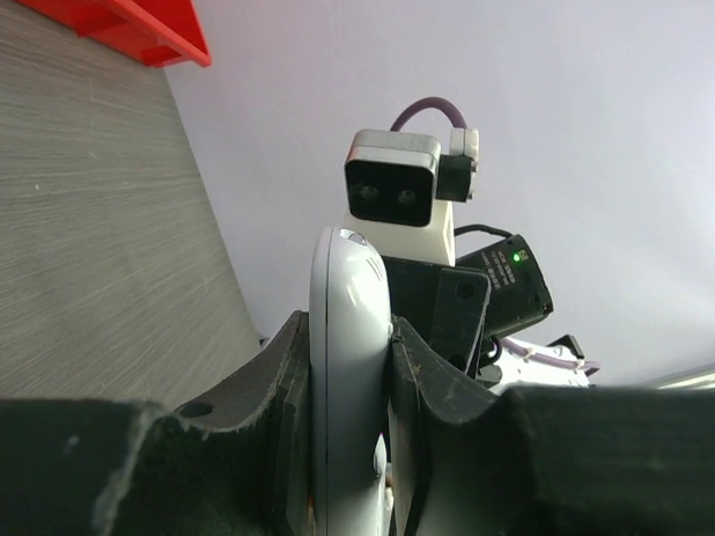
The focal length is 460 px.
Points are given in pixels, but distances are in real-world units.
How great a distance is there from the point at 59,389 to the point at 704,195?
917 mm

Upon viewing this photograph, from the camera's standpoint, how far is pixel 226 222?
29.27 inches

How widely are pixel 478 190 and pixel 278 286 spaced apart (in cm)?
36.8

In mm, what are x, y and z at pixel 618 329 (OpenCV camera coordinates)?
(458, 108, 788)

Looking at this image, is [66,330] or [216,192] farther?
[216,192]

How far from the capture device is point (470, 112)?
719 mm

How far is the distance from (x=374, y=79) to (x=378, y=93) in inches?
0.87

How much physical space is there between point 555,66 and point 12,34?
0.694 meters

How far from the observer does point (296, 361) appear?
0.101 m

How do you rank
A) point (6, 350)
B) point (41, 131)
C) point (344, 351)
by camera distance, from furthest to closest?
1. point (41, 131)
2. point (6, 350)
3. point (344, 351)

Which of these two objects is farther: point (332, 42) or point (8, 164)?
point (332, 42)

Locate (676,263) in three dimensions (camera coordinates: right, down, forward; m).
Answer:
(0.546, -0.008, 0.766)

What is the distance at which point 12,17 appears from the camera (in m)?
0.360

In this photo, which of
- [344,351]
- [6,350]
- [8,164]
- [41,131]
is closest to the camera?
[344,351]

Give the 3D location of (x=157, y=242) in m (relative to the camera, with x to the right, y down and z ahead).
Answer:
(-0.219, -0.028, 0.498)

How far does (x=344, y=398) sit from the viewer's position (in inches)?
4.19

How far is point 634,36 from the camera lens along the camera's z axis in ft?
2.290

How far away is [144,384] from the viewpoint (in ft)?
1.300

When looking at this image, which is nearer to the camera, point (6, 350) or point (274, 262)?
point (6, 350)

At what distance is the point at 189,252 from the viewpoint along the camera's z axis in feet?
1.887

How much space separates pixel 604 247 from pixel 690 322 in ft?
0.704

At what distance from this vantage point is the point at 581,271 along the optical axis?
2.520ft

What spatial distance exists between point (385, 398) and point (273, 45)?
2.322 feet
